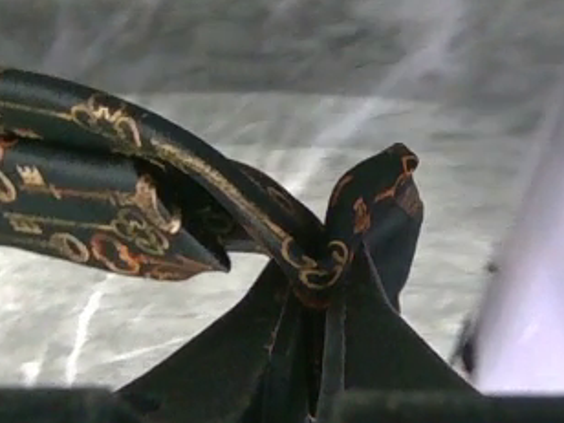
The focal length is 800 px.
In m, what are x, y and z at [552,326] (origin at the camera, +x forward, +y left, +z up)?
(0.259, -0.090, -0.038)

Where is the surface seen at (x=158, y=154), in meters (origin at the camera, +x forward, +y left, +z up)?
(0.151, 0.023, 0.011)

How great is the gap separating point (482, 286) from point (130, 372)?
12.7 cm

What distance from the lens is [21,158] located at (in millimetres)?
160

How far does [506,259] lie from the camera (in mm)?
238

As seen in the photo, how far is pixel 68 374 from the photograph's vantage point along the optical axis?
0.293 metres

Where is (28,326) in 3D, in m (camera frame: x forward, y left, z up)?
(0.272, 0.082, -0.037)

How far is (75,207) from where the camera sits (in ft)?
0.563

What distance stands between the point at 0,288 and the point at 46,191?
0.101 meters

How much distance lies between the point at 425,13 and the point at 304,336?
99 millimetres

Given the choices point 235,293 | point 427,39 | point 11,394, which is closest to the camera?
point 11,394

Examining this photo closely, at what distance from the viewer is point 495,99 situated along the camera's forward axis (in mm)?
191

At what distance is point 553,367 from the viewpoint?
10.62 inches

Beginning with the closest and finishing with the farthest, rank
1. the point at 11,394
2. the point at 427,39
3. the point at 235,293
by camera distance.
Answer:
the point at 11,394 → the point at 427,39 → the point at 235,293

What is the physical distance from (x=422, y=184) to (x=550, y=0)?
0.206 feet

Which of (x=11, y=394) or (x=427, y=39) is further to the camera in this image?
(x=427, y=39)

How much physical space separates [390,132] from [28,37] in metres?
0.090

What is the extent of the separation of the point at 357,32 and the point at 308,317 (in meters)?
0.093

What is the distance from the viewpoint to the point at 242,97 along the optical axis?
196 millimetres

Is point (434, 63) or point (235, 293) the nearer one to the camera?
point (434, 63)

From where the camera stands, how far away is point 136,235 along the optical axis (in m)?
0.177

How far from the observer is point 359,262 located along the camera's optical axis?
12.7 centimetres
